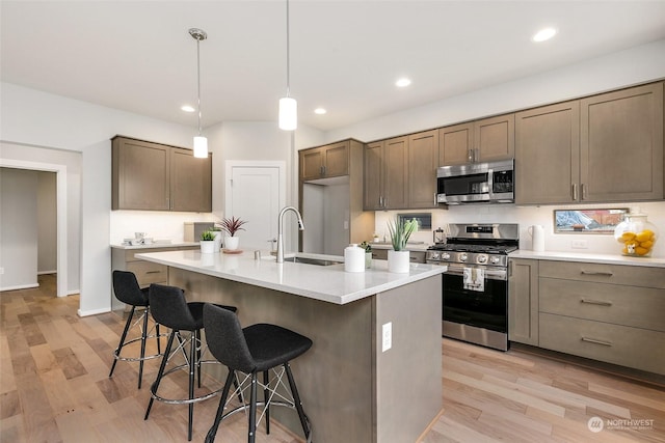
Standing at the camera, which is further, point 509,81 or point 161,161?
point 161,161

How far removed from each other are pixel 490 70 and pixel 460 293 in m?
2.28

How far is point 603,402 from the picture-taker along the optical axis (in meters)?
2.15

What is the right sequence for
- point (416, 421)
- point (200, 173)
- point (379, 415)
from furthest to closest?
1. point (200, 173)
2. point (416, 421)
3. point (379, 415)

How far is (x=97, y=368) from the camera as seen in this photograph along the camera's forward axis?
8.57 feet

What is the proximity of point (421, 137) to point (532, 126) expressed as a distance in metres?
1.17

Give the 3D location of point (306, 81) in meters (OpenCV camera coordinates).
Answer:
(-0.29, -1.54, 3.49)

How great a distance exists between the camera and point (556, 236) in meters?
3.21

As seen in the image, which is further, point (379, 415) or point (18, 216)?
point (18, 216)

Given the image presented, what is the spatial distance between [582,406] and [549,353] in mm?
892

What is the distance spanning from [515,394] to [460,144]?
248 cm

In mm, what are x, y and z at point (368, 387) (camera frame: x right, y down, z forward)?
(165, 766, 1465)

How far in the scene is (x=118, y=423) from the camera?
192cm

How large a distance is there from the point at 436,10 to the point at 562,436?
2870mm

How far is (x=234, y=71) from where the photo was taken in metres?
3.27

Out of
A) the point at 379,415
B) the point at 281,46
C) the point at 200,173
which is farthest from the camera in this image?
the point at 200,173

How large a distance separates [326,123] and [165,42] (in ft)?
8.65

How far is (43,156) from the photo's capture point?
450 cm

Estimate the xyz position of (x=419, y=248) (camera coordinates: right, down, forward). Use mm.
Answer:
(998, 311, 3656)

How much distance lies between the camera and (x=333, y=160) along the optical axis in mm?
4441

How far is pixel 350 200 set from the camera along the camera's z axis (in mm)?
4234

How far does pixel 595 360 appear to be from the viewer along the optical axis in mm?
2656

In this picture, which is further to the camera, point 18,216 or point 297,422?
point 18,216
